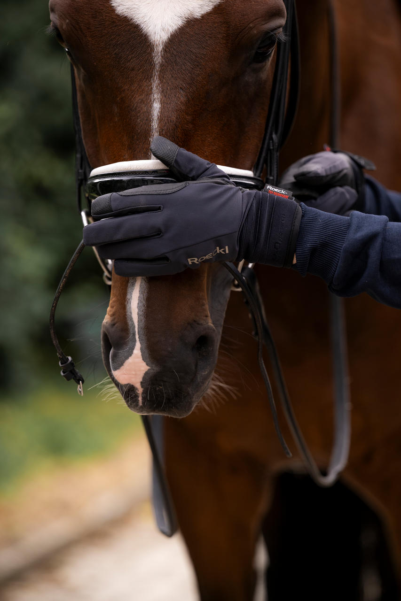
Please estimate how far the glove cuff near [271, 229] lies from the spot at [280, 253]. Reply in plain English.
approx 3.0cm
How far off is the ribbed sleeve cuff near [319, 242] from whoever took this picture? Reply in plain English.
The ribbed sleeve cuff near [319, 242] sits about 107.8cm away.
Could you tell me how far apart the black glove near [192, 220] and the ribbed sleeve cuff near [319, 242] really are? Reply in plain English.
approx 15.3cm
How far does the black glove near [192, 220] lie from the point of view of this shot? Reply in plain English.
Estimated at 103.2cm.
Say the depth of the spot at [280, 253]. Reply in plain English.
About 107.6cm from the camera.
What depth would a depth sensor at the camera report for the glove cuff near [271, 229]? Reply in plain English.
106.8cm or so.
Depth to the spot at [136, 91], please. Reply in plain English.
Roughly 105.6cm from the viewpoint.
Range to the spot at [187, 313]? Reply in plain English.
Looks like 105.7cm.
